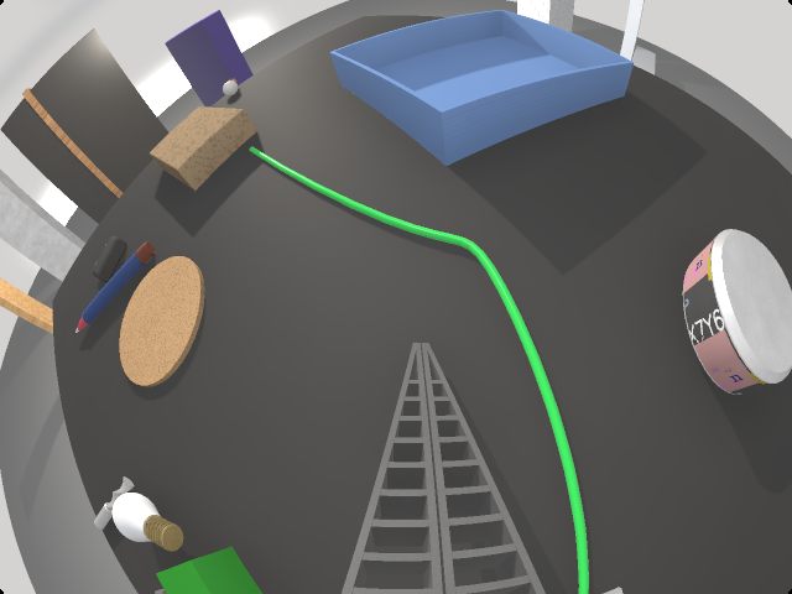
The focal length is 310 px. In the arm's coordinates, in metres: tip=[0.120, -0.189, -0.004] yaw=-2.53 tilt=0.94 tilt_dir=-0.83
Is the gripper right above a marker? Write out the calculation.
Marker: at (116, 284)
Spot straight below the gripper: (421, 353)
Offset right in the picture ≈ -0.252 m
Offset up in the picture ≈ 0.052 m
Picture right, in the arm's axes = (cos(yaw), sin(yaw)) = (cos(-2.53), sin(-2.53)) = (-0.819, -0.574)
Picture up, in the arm's axes = (-sin(yaw), cos(yaw)) = (0.574, -0.819)
Move = offset right · picture right + offset up · picture up = -0.252 · (-0.819, -0.574) + 0.052 · (0.574, -0.819) = (0.236, 0.102) m
Goal = tip + move = (0.120, -0.189) + (0.236, 0.102) = (0.356, -0.087) m
Distance to move = √(0.236² + 0.102²) = 0.257 m
Lined up (within 0.02 m)? 0.257 ≥ 0.02, so no
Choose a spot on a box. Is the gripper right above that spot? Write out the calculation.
Box: at (203, 144)
Spot straight below the gripper: (421, 353)
Offset right in the picture ≈ -0.177 m
Offset up in the picture ≈ 0.171 m
Picture right, in the arm's axes = (cos(yaw), sin(yaw)) = (cos(-2.53), sin(-2.53)) = (-0.819, -0.574)
Picture up, in the arm's axes = (-sin(yaw), cos(yaw)) = (0.574, -0.819)
Move = offset right · picture right + offset up · picture up = -0.177 · (-0.819, -0.574) + 0.171 · (0.574, -0.819) = (0.243, -0.038) m
Goal = tip + move = (0.120, -0.189) + (0.243, -0.038) = (0.363, -0.227) m
Distance to move = √(0.243² + (-0.038)²) = 0.246 m
Lined up (within 0.02 m)? 0.246 ≥ 0.02, so no
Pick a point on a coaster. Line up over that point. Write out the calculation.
Coaster: at (161, 321)
Spot straight below the gripper: (421, 353)
Offset right in the picture ≈ -0.169 m
Offset up in the picture ≈ 0.018 m
Picture right, in the arm's axes = (cos(yaw), sin(yaw)) = (cos(-2.53), sin(-2.53)) = (-0.819, -0.574)
Picture up, in the arm's axes = (-sin(yaw), cos(yaw)) = (0.574, -0.819)
Move = offset right · picture right + offset up · picture up = -0.169 · (-0.819, -0.574) + 0.018 · (0.574, -0.819) = (0.149, 0.082) m
Goal = tip + move = (0.120, -0.189) + (0.149, 0.082) = (0.269, -0.107) m
Distance to move = √(0.149² + 0.082²) = 0.170 m
Lined up already (within 0.02 m)? 0.170 ≥ 0.02, so no
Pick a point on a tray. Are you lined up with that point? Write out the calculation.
Tray: at (477, 68)
Spot straight below the gripper: (421, 353)
Offset right in the picture ≈ 0.065 m
Offset up in the picture ≈ 0.258 m
Picture right, in the arm's axes = (cos(yaw), sin(yaw)) = (cos(-2.53), sin(-2.53)) = (-0.819, -0.574)
Picture up, in the arm's axes = (-sin(yaw), cos(yaw)) = (0.574, -0.819)
Move = offset right · picture right + offset up · picture up = 0.065 · (-0.819, -0.574) + 0.258 · (0.574, -0.819) = (0.095, -0.249) m
Goal = tip + move = (0.120, -0.189) + (0.095, -0.249) = (0.215, -0.438) m
Distance to move = √(0.095² + (-0.249)²) = 0.267 m
Lined up (within 0.02 m)? 0.267 ≥ 0.02, so no
